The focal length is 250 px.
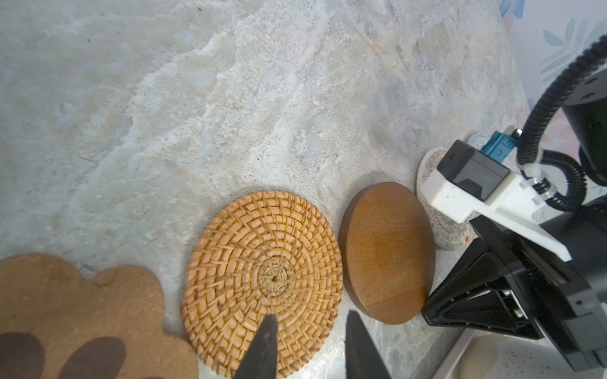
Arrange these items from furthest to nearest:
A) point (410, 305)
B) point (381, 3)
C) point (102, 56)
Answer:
point (381, 3), point (410, 305), point (102, 56)

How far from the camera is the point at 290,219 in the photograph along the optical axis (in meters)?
0.171

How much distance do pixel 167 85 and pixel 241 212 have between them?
0.082m

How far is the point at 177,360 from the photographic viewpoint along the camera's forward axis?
0.415ft

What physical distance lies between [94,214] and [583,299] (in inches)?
10.47

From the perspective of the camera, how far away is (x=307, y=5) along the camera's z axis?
0.212 m

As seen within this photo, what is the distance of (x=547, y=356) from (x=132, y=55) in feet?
1.191

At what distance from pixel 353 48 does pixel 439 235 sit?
19.1 centimetres

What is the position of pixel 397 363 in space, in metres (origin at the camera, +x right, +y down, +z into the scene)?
(0.079, 0.136, 0.212)

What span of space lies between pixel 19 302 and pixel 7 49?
4.09 inches

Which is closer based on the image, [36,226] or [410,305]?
[36,226]

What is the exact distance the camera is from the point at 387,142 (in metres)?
0.241

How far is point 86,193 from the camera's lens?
0.401ft

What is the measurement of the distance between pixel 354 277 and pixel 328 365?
0.192 ft

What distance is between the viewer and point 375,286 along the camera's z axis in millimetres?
195

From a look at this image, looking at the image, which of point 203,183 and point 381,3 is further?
point 381,3

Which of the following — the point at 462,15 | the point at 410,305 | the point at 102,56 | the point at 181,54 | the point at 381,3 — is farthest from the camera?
the point at 462,15

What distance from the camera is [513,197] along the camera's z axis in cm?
17.2

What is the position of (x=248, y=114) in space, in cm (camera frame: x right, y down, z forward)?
(-3.7, -4.8, 17.1)

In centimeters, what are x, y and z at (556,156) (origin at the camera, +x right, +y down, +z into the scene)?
(17.9, -2.2, 17.5)

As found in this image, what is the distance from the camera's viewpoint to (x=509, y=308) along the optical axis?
192 mm

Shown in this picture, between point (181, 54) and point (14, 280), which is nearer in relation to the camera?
point (14, 280)

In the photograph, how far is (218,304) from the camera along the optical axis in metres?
0.141
